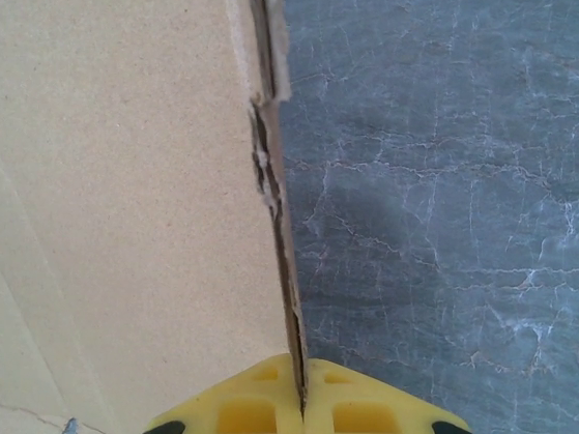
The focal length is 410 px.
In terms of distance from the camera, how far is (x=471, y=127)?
0.25 m

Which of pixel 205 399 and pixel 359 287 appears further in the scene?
pixel 359 287

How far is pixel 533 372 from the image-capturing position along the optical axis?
0.22 meters

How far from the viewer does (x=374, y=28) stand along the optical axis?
27.5 cm

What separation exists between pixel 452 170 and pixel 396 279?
76mm

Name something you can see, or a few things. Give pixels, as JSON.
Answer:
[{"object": "paper box", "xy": [127, 187]}]

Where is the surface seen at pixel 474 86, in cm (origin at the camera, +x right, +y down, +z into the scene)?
(11.7, -8.2, 25.1)

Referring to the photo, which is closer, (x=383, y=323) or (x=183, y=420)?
(x=183, y=420)

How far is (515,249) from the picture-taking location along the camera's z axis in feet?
0.76

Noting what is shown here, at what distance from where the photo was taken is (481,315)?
0.761ft

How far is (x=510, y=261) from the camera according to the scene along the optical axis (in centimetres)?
23.1

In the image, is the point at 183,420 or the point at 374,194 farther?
the point at 374,194

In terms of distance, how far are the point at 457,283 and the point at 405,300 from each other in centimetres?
3.3

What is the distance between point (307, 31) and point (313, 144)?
8.4cm

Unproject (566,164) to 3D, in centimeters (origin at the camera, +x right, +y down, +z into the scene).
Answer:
(16.2, -3.1, 23.0)

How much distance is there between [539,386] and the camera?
0.22 metres

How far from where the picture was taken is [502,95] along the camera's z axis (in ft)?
0.80

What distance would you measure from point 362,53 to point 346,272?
14.9cm
